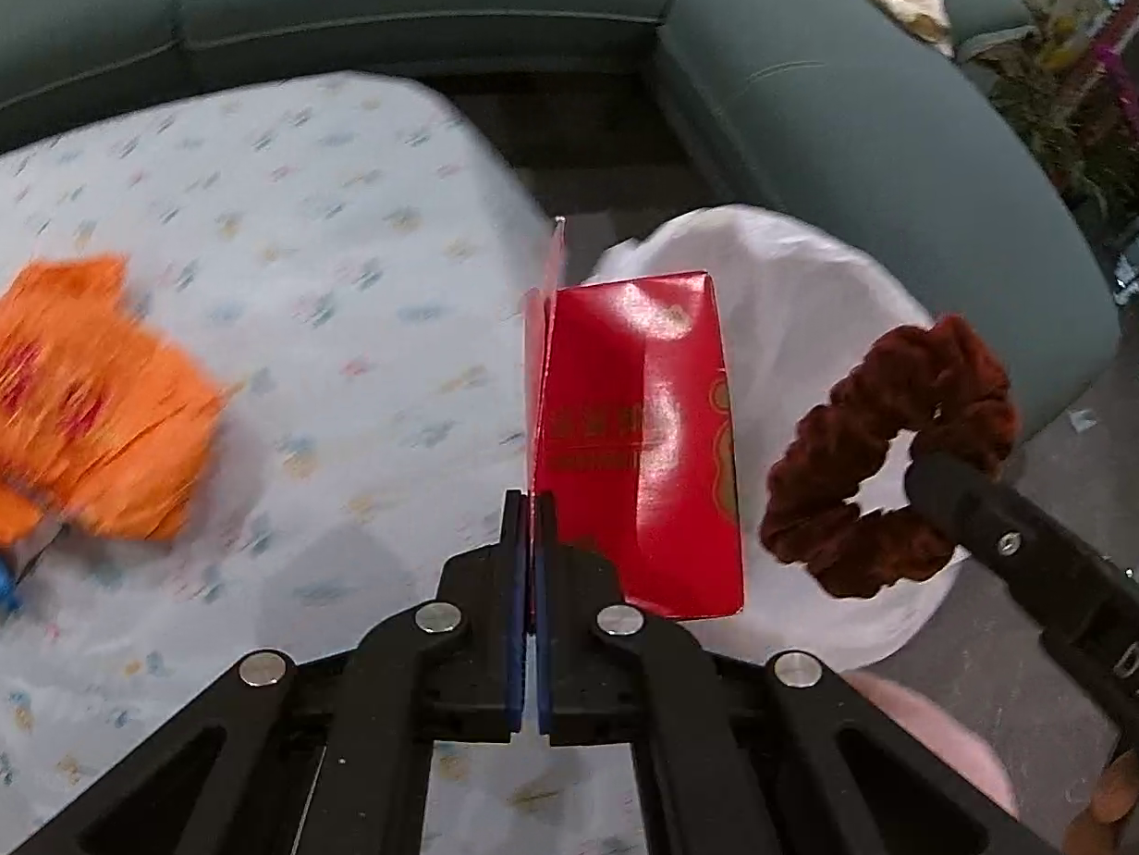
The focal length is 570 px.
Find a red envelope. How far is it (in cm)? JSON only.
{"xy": [629, 397], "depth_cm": 14.1}
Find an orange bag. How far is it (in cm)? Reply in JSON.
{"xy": [68, 410], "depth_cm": 16.9}
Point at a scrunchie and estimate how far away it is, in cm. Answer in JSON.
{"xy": [936, 380], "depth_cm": 11.9}
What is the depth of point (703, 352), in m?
0.139
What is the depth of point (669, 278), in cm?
15.0
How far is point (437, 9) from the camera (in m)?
0.623
